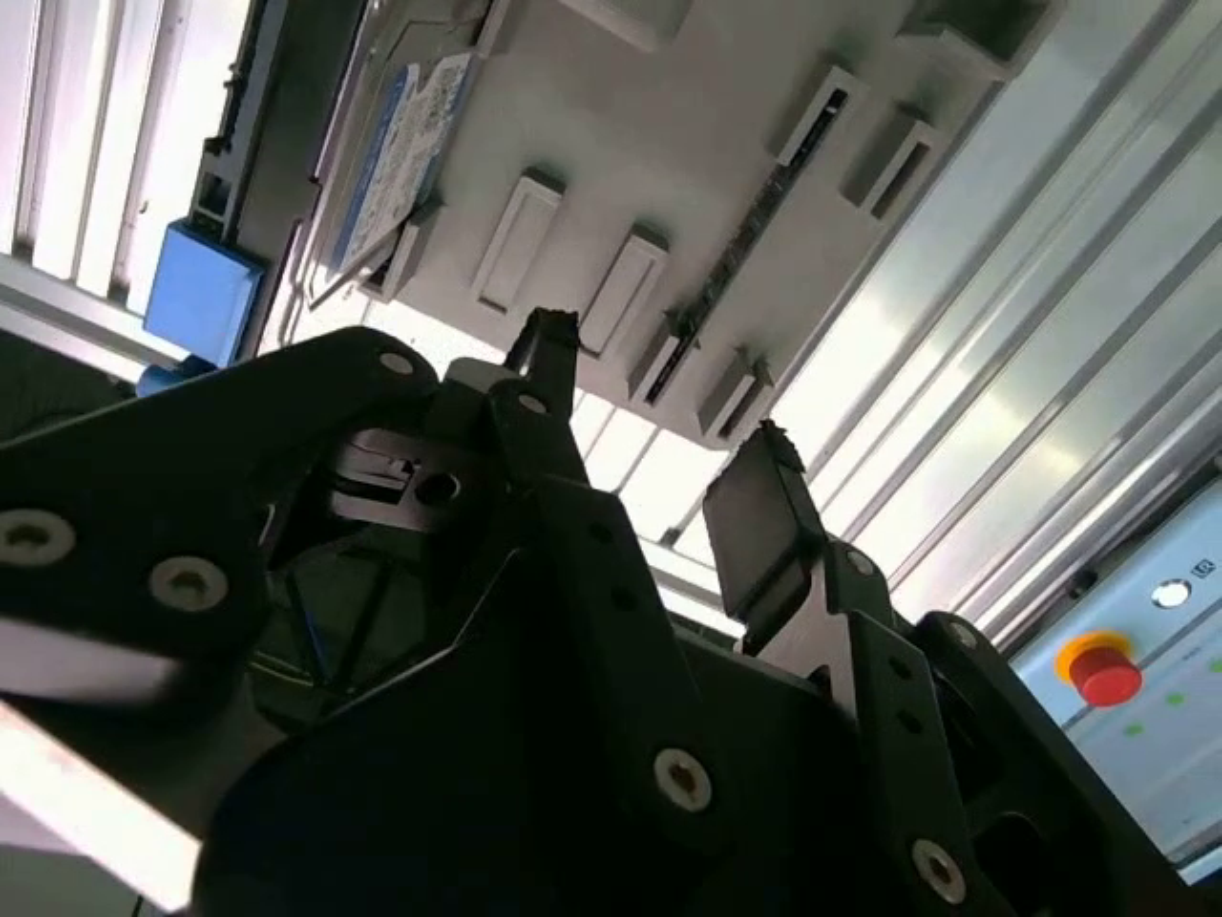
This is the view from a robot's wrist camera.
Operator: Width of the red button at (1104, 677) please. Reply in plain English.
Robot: The real width of the red button at (1104, 677) is roughly 3.1 centimeters.
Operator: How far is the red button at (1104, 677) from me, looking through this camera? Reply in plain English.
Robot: Along the camera's viewing axis, the red button at (1104, 677) is 36.5 centimeters out.
